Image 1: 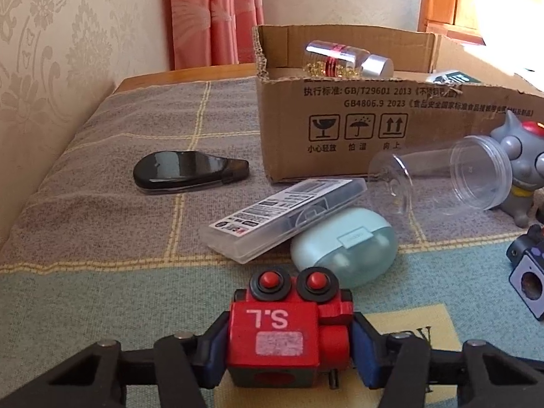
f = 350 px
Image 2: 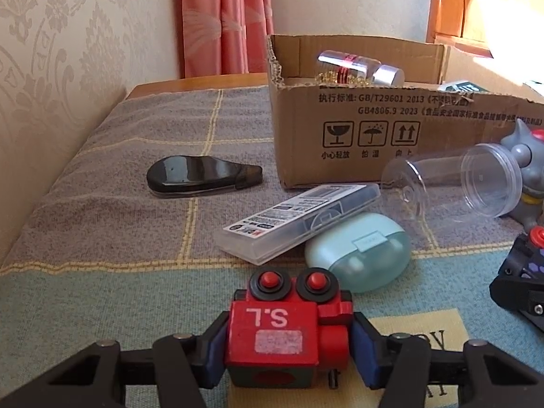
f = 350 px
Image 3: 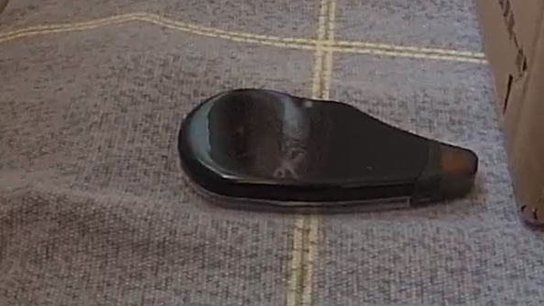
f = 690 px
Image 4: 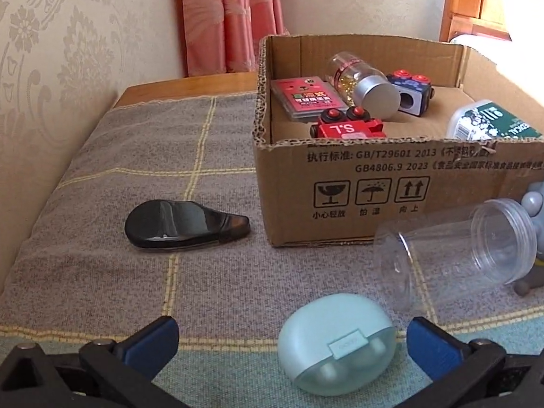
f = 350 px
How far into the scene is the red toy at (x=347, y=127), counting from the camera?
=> 24.6 cm
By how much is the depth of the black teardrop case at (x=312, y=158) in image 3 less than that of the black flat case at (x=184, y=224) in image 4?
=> 3.3 cm
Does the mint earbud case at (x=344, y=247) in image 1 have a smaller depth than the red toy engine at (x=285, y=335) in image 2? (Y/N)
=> N
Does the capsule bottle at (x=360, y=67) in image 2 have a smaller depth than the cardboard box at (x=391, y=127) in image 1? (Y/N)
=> N
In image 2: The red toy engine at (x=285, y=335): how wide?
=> 4.7 cm
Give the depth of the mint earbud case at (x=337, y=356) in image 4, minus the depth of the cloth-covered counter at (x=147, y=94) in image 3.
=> -6.8 cm
